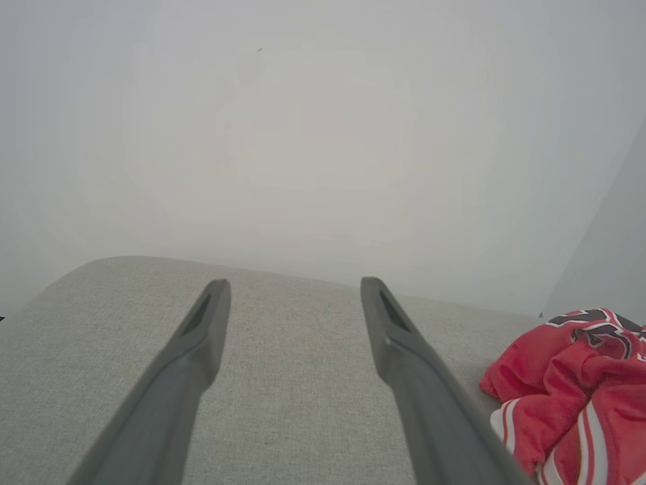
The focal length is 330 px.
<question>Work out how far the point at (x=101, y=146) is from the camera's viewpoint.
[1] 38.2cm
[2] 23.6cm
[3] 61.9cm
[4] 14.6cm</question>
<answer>3</answer>
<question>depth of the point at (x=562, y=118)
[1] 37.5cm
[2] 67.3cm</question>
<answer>2</answer>
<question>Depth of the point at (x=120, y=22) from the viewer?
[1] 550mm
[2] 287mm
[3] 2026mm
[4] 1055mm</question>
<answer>1</answer>
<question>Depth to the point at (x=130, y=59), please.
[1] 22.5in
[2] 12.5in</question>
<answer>1</answer>
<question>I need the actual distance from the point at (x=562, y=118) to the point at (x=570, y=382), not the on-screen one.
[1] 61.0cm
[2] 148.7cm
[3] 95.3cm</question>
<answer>1</answer>
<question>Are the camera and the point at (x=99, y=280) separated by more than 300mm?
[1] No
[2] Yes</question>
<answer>2</answer>
